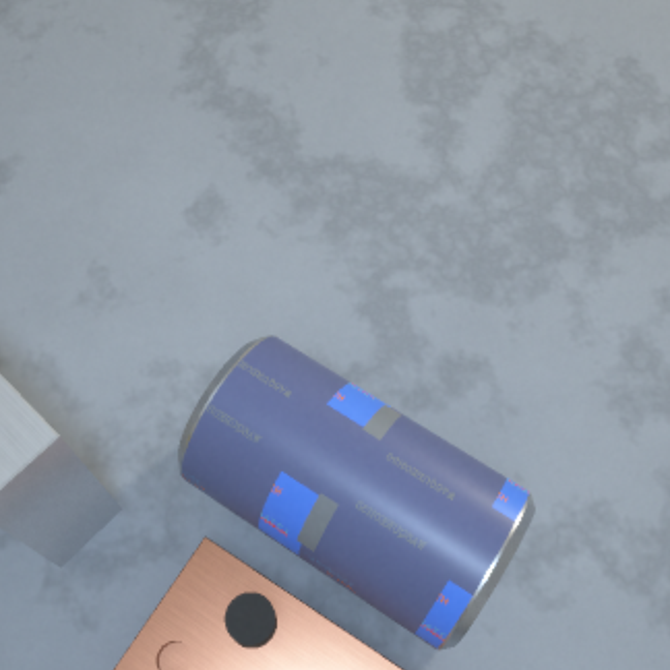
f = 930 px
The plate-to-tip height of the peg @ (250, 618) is 0.6 inches.
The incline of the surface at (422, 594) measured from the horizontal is 47°.
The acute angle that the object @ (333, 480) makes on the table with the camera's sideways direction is 33°.
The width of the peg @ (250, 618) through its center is 0.7 inches.
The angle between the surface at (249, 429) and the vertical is 72°.
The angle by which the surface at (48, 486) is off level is 90°.
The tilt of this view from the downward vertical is 23°.
